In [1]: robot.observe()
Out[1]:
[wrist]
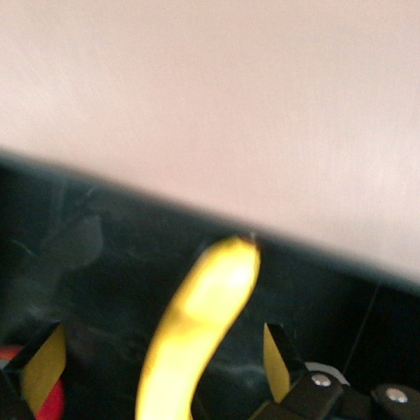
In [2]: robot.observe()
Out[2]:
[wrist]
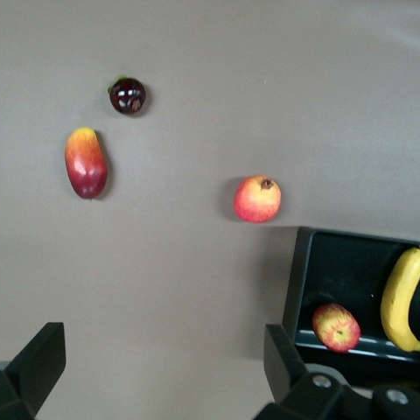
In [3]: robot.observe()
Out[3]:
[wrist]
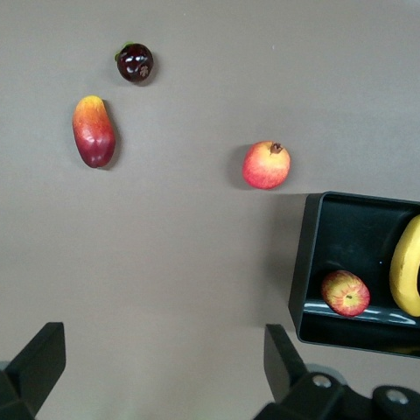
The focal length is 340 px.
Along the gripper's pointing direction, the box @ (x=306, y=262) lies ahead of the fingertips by 383 millimeters.
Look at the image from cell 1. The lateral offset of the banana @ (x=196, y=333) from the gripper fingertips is 17 millimeters right.
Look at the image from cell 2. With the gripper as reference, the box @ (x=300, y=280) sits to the right.
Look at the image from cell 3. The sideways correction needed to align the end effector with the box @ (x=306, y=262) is 206 millimeters right.
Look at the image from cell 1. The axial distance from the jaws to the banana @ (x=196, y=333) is 36 millimeters.
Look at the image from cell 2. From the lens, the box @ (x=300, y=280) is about 540 millimeters away.
